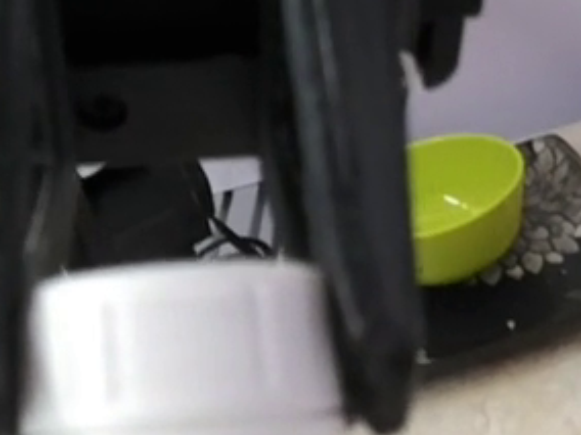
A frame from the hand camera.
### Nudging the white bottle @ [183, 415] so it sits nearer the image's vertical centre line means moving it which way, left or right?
right

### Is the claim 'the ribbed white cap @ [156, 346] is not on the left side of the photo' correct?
no

